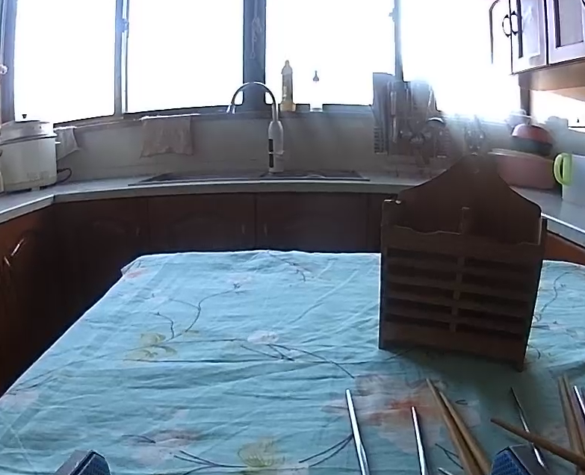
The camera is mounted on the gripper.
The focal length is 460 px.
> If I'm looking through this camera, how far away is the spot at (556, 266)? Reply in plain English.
0.70 metres from the camera.
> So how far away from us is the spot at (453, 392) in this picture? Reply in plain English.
It's about 0.34 metres away.
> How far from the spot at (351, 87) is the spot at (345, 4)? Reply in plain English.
Somewhere around 0.43 metres.
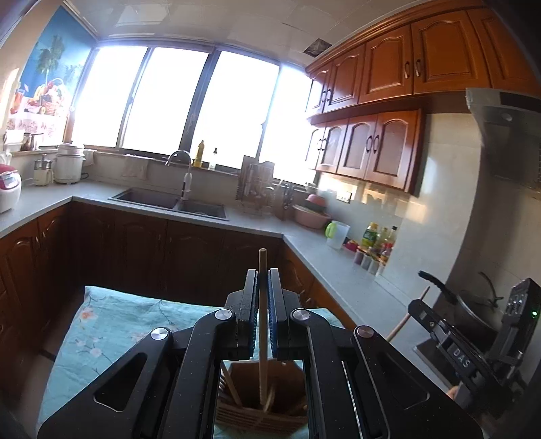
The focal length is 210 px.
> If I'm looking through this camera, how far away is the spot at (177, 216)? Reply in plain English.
1.13 metres from the camera.
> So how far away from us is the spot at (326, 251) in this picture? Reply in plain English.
It's about 1.19 metres away.
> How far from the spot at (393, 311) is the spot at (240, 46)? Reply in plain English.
Somewhere around 2.29 metres.
